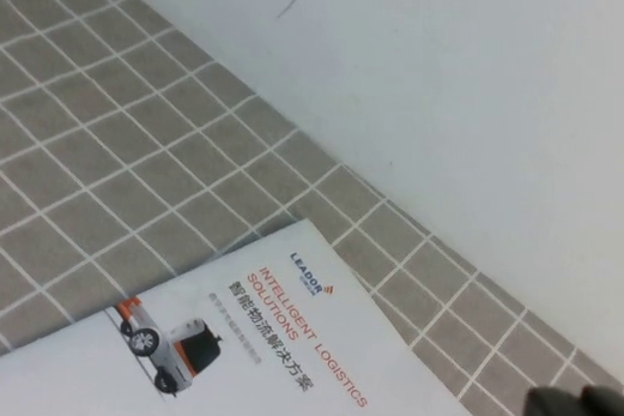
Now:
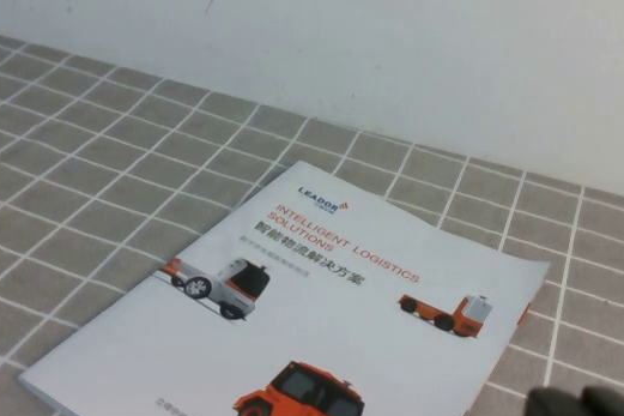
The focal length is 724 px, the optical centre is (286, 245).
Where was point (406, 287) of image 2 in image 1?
[350, 409]
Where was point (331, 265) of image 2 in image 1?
[286, 357]
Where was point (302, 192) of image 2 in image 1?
[293, 259]
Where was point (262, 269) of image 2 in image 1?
[217, 339]
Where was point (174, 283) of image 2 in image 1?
[122, 329]
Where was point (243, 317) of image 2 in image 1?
[175, 392]
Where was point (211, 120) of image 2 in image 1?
[241, 131]
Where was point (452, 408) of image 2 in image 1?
out of view
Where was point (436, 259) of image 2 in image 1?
[393, 386]
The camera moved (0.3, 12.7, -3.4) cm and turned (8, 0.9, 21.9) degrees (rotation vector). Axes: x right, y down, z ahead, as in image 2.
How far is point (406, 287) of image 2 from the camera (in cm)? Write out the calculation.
Same point in image 1: (350, 409)
Lens distortion: small
Without the rotation = (350, 409) rotated by (-8, -0.9, -21.9) degrees = (419, 481)
Disparity in y = 481 - 287 = 194 px
Pixels from centre = 481 - 245 = 236 px
Depth = (focal length * move down - pixels from centre * move ahead) / disparity = (724 * 12.7 - 236 * (-3.4)) / 194 = (9194.8 - (-802.4)) / 194 = 9997.2 / 194 = 51.5 cm
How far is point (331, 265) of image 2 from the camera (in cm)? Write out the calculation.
Same point in image 1: (286, 357)
Lens distortion: small
Without the rotation = (286, 357) rotated by (-8, -0.9, -21.9) degrees = (337, 455)
Disparity in y = 455 - 265 = 190 px
Pixels from centre = 455 - 245 = 210 px
Depth = (focal length * move down - pixels from centre * move ahead) / disparity = (724 * 12.7 - 210 * (-3.4)) / 190 = (9194.8 - (-714)) / 190 = 9908.8 / 190 = 52.2 cm
